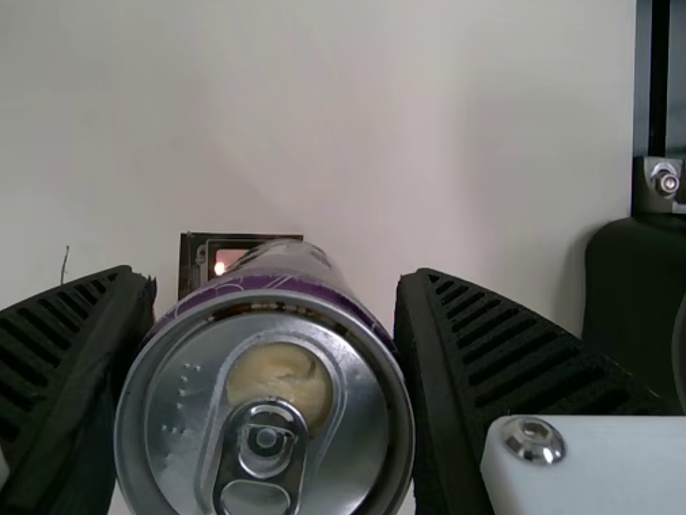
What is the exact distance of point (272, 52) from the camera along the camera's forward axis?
246mm

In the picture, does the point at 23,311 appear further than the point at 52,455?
Yes

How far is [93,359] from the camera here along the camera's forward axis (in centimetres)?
9.1

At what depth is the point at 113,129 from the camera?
24.3cm

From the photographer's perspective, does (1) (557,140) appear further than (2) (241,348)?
Yes

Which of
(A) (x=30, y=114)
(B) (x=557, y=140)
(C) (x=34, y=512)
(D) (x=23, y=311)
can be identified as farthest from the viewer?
(B) (x=557, y=140)

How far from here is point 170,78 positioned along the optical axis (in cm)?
24.3

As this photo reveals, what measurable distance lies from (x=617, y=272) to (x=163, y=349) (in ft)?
0.712

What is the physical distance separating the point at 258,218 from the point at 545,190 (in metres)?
0.141

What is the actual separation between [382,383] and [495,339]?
23 millimetres

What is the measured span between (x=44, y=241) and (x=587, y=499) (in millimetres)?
252

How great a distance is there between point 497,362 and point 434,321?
17 millimetres

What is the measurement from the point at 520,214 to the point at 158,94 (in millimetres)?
185

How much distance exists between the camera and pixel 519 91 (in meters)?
0.259

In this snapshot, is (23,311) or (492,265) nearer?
(23,311)

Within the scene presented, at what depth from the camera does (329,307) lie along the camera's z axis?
101 mm

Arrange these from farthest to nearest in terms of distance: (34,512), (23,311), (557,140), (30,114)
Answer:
(557,140), (30,114), (23,311), (34,512)

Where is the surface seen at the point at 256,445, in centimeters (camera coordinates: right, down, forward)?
(-1.6, 3.4, 9.8)

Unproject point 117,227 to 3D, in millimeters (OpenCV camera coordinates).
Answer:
(-108, -14, 247)

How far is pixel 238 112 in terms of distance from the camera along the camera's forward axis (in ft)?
0.811

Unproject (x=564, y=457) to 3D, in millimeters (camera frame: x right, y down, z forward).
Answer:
(27, 25, 68)

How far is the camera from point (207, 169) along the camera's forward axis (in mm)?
249

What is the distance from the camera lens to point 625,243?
9.64 inches
